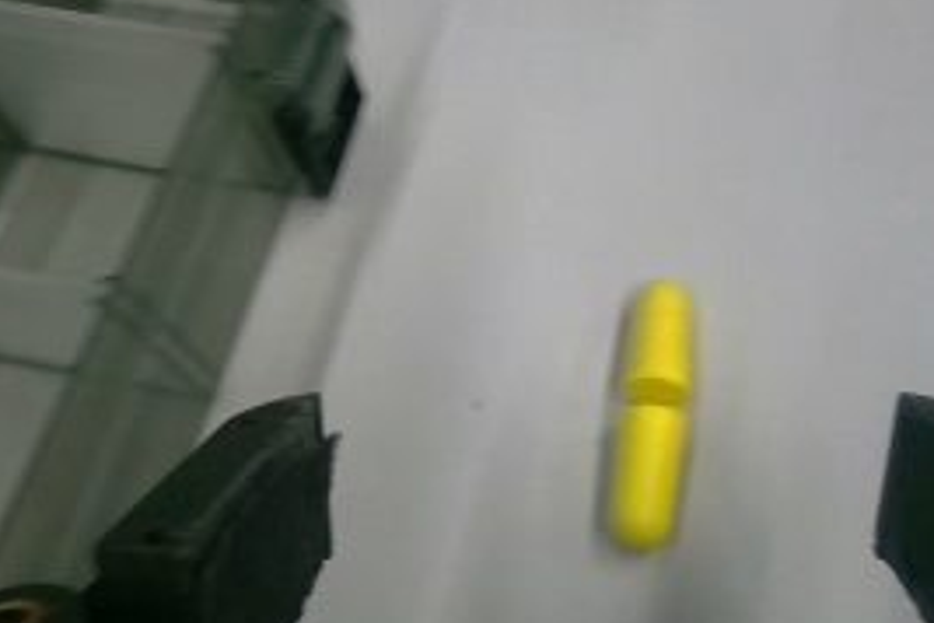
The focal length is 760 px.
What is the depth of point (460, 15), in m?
0.186
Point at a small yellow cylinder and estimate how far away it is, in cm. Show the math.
Position in the image: (655, 383)
Opposite edges: (631, 343), (687, 343)
Size in the image = 687 - 631 = 56 px
Actual size: about 1.0 cm
Depth = focal length * actual size / size in the image = 760 * 1.0 / 56 = 13.6 cm
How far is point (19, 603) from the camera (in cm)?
6.4
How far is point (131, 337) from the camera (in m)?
0.114
